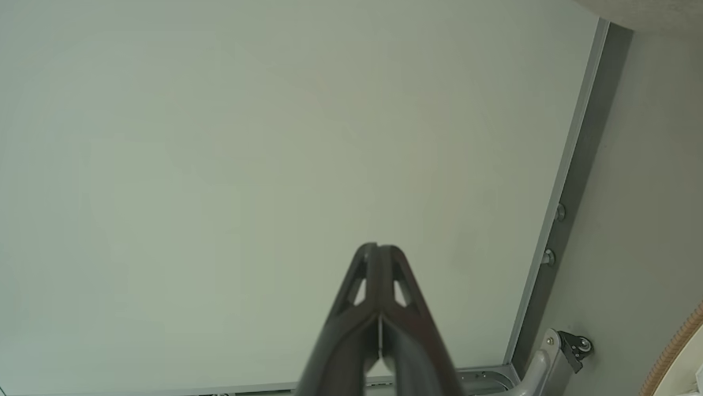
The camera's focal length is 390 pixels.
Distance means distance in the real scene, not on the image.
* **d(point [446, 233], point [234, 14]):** 50.4 centimetres
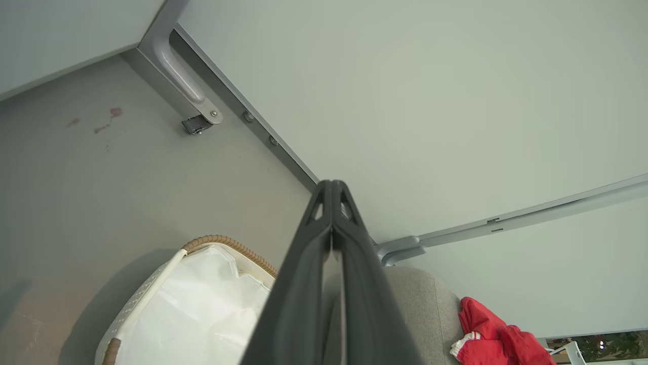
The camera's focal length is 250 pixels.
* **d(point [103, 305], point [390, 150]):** 66.0 centimetres
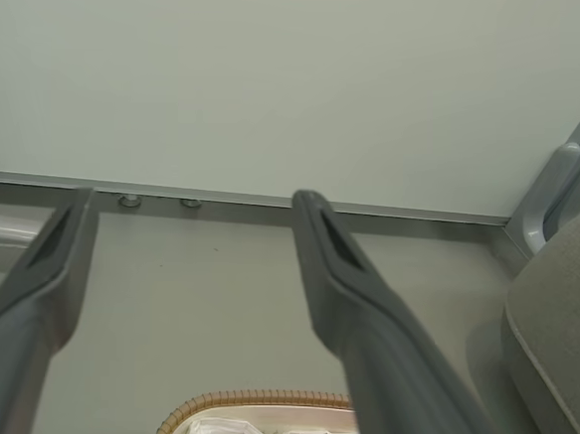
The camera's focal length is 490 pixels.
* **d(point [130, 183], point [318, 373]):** 37.5 centimetres
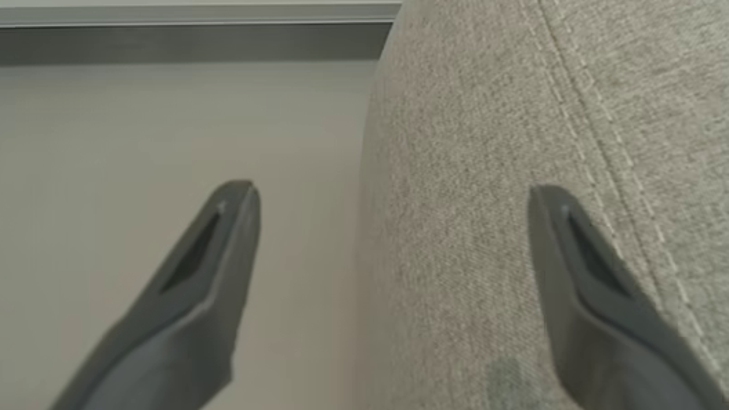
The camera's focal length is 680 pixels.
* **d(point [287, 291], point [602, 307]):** 42.1 centimetres
